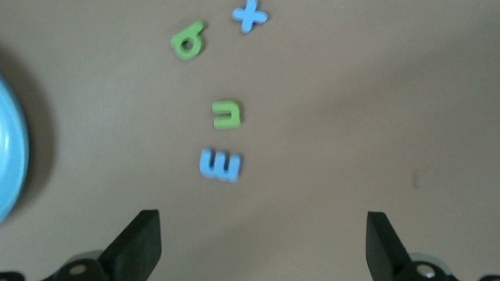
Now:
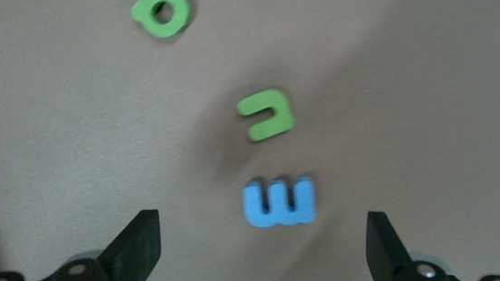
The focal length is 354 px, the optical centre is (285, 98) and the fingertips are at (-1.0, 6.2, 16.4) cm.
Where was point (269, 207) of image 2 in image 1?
[214, 165]
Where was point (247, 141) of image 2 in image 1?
[211, 127]
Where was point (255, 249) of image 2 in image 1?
[199, 188]
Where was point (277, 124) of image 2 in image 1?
[230, 122]
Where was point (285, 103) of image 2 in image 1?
[238, 112]
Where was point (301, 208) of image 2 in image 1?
[231, 172]
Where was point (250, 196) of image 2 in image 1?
[205, 156]
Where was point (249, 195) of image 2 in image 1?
[204, 155]
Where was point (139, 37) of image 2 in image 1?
[169, 55]
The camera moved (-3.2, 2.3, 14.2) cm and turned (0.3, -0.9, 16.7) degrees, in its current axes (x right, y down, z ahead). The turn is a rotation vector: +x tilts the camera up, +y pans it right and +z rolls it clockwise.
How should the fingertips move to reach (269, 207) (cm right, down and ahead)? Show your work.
In image 1: (214, 165)
Lens distortion: small
Without the rotation = (214, 165) rotated by (-0.3, 0.9, -16.7) degrees = (242, 183)
Shift in x = 242 - 269 = -27 px
Pixels from centre = 242 - 285 = -43 px
Depth = (focal length * move right - pixels from centre * move ahead) / shift = (354 * (-3.2) - (-43) * 14.2) / (-27) = (-1132.8 - (-610.6)) / (-27) = -522.2 / (-27) = 19.3 cm
Right of the camera = (x - centre x) * depth / focal length = (269 - 285) * 19.3 / 354 = -0.9 cm
Down from the camera = (y - centre y) * depth / focal length = (207 - 98) * 19.3 / 354 = 5.9 cm
From the fingertips = (right, down, depth) - fingertips = (-0.9, 5.9, 19.3) - (-1.0, 6.2, 16.4) = (0.1, -0.3, 2.9) cm
Between the fingers? no
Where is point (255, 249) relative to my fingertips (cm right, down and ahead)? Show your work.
In image 1: (199, 188)
Lens distortion: small
Without the rotation = (199, 188) rotated by (-0.3, 0.9, -16.7) degrees = (234, 210)
Shift in y = 210 - 249 = -39 px
Pixels from centre = 210 - 98 = 112 px
Depth = (focal length * move down - pixels from centre * move ahead) / shift = (354 * 2.3 - 112 * 14.2) / (-39) = (814.2 - 1590.4) / (-39) = -776.2 / (-39) = 19.9 cm
Right of the camera = (x - centre x) * depth / focal length = (255 - 285) * 19.9 / 354 = -1.7 cm
Down from the camera = (y - centre y) * depth / focal length = (249 - 98) * 19.9 / 354 = 8.5 cm
From the fingertips = (right, down, depth) - fingertips = (-1.7, 8.5, 19.9) - (-1.0, 6.2, 16.4) = (-0.7, 2.3, 3.5) cm
Between the fingers? no
